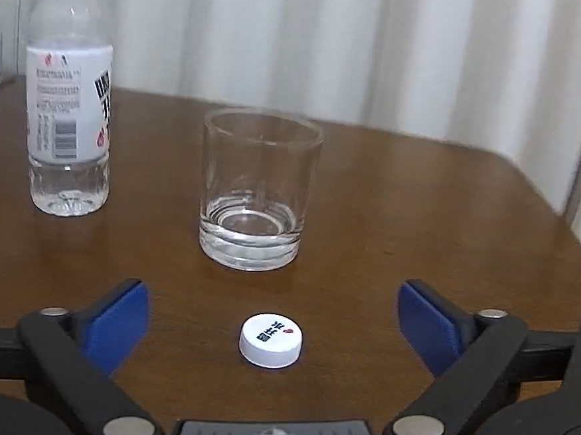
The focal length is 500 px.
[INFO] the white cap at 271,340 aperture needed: 3 centimeters
